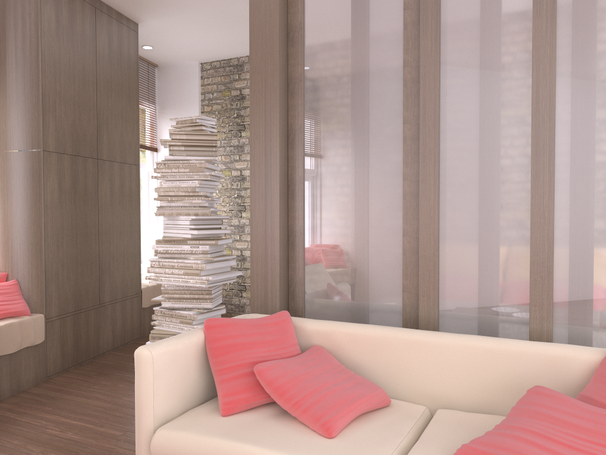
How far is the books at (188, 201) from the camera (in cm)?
421.1
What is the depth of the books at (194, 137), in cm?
418.8
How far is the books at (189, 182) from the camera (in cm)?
420.1
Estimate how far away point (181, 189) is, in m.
4.200
